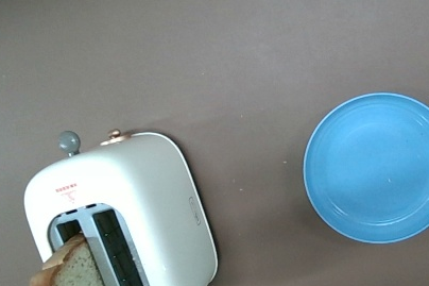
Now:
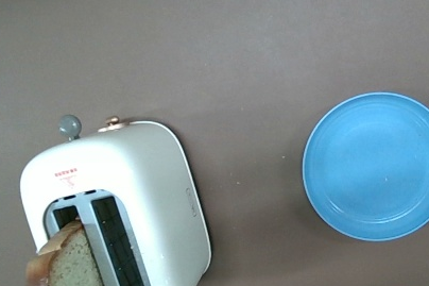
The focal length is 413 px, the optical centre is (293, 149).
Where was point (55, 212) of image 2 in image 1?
[59, 226]
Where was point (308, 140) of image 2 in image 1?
[308, 144]
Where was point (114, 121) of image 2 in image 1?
[115, 134]
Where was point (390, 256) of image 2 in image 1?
[397, 258]
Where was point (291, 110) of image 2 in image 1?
[290, 114]
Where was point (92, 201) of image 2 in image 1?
[94, 214]
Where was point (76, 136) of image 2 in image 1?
[76, 152]
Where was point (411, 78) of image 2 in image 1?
[410, 76]
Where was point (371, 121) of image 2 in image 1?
[371, 122]
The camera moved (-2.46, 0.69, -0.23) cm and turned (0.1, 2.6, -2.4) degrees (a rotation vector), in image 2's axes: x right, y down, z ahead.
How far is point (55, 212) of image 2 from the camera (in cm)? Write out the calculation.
In image 1: (59, 226)
Lens distortion: small
Corrected for the turn = (59, 226) rotated by (-0.1, -2.6, 2.4) degrees = (30, 218)
Parallax in x = 30 - 55 = -25 px
Pixels from centre = 30 - 293 = -263 px
Depth = (focal length · move right - pixels from centre · move ahead) / parallax = (413 · (-2.46) - (-263) · (-0.23)) / (-25) = (-1015.98 - 60.49) / (-25) = -1076.47 / (-25) = 43.1 cm
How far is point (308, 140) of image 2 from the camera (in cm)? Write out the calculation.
In image 1: (308, 144)
Lens distortion: small
Corrected for the turn = (308, 144) rotated by (-0.1, -2.6, 2.4) degrees = (289, 145)
Parallax in x = 289 - 308 = -19 px
Pixels from centre = 289 - 293 = -4 px
Depth = (focal length · move right - pixels from centre · move ahead) / parallax = (413 · (-2.46) - (-4) · (-0.23)) / (-19) = (-1015.98 - 0.92) / (-19) = -1016.9 / (-19) = 53.5 cm
